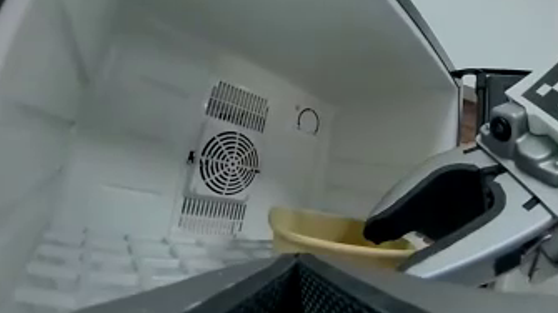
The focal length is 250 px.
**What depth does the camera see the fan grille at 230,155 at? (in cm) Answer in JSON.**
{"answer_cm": 30.7}

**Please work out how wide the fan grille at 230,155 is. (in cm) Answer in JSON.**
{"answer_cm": 7.8}

